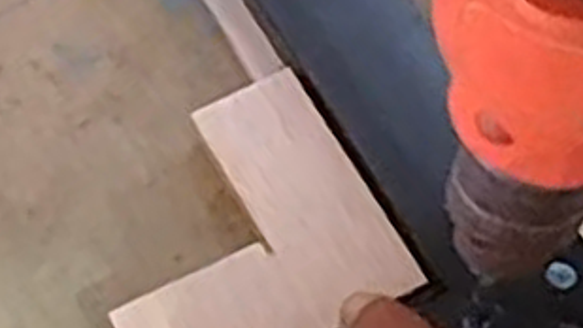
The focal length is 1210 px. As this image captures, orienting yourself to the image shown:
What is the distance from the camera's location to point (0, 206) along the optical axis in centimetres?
39.0

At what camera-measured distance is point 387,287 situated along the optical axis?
36.3cm

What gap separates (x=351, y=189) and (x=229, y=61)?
7.4 centimetres

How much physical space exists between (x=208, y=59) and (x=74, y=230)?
8.1 centimetres

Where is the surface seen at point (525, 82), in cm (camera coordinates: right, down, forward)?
(4.5, -1.6, 23.3)

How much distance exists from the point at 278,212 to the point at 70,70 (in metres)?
0.099

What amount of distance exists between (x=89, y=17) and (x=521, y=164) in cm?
22.4

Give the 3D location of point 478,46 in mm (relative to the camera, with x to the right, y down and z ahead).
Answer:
(36, -23, 236)

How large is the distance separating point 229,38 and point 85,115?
0.057 m

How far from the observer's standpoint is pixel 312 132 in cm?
39.2

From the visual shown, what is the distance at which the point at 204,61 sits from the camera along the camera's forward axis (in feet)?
1.396

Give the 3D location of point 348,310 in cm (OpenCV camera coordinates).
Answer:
(1.6, 4.2, 34.8)

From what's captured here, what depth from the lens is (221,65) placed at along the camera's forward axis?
42.5 centimetres

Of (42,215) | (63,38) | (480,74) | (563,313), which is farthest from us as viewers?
(63,38)

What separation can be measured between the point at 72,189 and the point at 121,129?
29 millimetres

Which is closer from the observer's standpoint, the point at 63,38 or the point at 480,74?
the point at 480,74

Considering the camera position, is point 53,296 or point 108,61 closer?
point 53,296

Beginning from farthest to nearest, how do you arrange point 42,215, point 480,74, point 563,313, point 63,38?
point 63,38
point 42,215
point 563,313
point 480,74

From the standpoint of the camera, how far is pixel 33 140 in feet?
1.334

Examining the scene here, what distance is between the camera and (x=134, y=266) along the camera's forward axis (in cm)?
38.2

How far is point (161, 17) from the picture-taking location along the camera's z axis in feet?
1.431

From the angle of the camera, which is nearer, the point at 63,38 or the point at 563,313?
the point at 563,313

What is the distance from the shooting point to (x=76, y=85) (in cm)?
42.0
